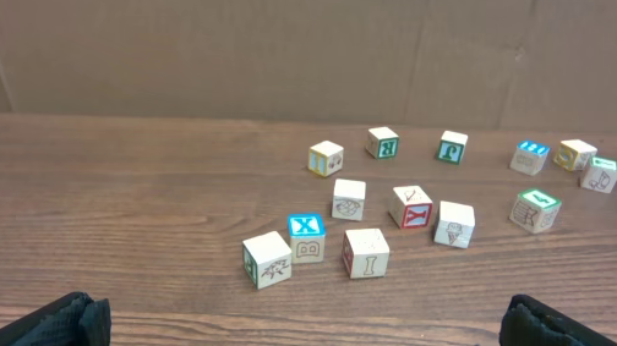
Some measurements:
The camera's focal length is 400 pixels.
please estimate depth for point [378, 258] 323 millimetres
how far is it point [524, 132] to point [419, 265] 384 millimetres
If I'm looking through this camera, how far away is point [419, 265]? 351 millimetres
